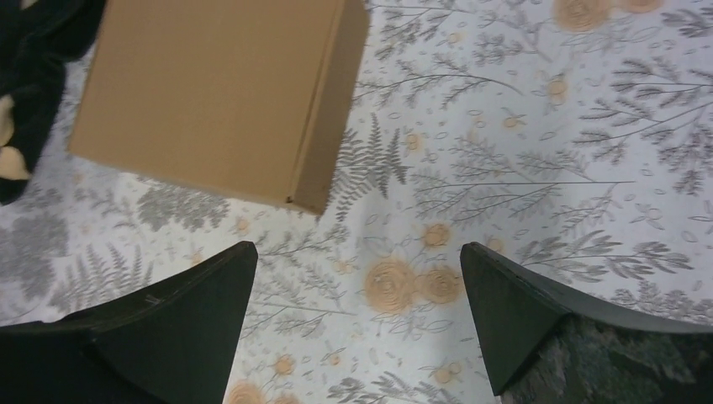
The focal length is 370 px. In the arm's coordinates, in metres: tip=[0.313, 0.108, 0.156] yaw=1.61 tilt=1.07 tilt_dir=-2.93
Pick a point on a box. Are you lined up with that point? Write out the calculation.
Box: at (216, 101)
Going straight down, the gripper lands at: (418, 260)
Error right in the picture ≈ -0.153 m
Error up in the picture ≈ 0.130 m
Picture right, in the arm's axes = (cos(yaw), sin(yaw)) = (cos(1.61), sin(1.61)) = (-0.039, 0.999)
Picture up, in the arm's axes = (-sin(yaw), cos(yaw)) = (-0.999, -0.039)
Move = error right × picture right + error up × picture up = -0.153 × (-0.039, 0.999) + 0.130 × (-0.999, -0.039) = (-0.124, -0.158) m
Target = tip + move = (0.313, 0.108) + (-0.124, -0.158) = (0.189, -0.050) m
Length of the move = √((-0.124)² + (-0.158)²) = 0.201 m
Lined up (within 0.02 m)? 0.201 ≥ 0.02, so no
